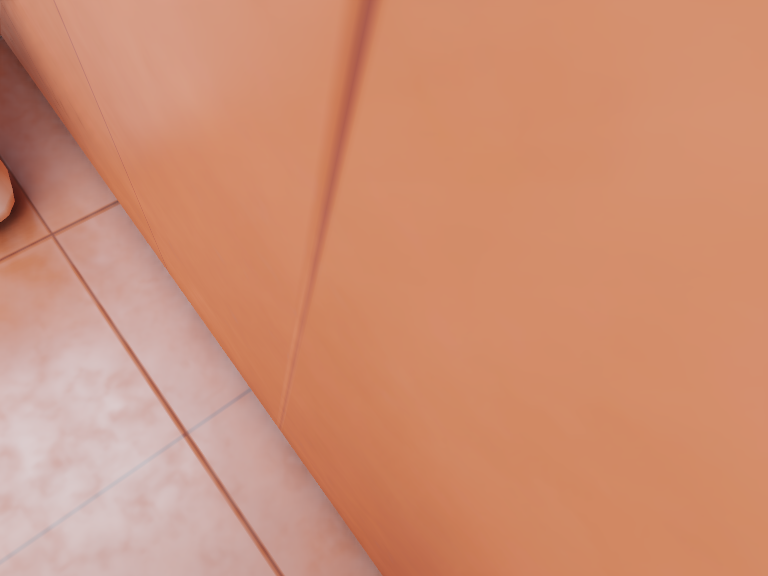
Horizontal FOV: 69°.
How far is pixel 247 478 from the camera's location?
2.451 feet

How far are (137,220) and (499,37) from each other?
2.512ft

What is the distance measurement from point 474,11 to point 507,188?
32 millimetres

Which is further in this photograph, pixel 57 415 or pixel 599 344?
pixel 57 415

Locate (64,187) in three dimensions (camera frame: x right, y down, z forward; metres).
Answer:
(-0.474, -0.149, 0.836)

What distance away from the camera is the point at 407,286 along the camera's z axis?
170 millimetres

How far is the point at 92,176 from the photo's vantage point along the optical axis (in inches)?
33.49

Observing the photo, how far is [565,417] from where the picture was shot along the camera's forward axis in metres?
0.137

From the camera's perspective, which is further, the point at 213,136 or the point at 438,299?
the point at 213,136

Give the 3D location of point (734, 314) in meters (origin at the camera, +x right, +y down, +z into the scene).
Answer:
(0.051, 0.004, 0.082)

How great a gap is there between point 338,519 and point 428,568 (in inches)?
14.18

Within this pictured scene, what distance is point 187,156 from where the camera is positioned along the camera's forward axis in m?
0.311

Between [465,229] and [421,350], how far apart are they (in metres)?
0.071

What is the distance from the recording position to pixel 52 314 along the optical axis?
77.1 cm

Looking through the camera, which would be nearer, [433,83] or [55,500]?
[433,83]

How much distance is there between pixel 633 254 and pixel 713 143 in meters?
0.024

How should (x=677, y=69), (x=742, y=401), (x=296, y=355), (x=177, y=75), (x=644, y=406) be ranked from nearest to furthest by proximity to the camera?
(x=677, y=69) < (x=742, y=401) < (x=644, y=406) < (x=177, y=75) < (x=296, y=355)

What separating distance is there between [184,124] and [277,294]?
0.333 feet

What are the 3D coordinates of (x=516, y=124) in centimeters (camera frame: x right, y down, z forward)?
(2.3, -2.8, 9.6)

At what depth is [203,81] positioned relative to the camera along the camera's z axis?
218mm

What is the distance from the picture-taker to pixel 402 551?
0.477 m

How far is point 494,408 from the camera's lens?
16.8cm

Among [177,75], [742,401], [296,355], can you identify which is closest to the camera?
[742,401]
